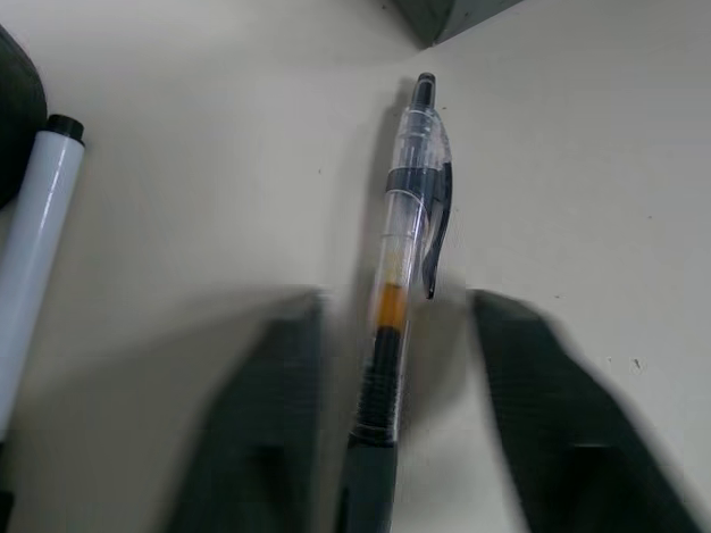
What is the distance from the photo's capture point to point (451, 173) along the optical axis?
115 mm

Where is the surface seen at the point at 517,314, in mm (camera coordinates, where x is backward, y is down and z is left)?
(-87, 9, -32)

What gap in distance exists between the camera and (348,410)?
10.2cm

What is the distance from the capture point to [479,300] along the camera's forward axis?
0.099 m

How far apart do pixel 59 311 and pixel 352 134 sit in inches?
3.20

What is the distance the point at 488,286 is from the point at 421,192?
2.9 centimetres

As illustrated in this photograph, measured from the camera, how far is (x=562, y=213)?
0.117 metres

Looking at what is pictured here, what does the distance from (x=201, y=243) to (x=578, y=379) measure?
0.274 ft

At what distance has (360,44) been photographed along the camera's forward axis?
0.126 m

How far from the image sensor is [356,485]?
91mm

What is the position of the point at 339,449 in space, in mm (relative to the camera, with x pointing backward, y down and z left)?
(-102, 42, 4)

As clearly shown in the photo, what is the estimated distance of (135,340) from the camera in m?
0.098

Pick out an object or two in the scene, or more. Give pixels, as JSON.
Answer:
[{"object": "clear-barrelled pen", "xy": [403, 256]}]

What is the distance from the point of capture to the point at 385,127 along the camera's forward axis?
0.119 meters

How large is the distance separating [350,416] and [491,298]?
4.2cm
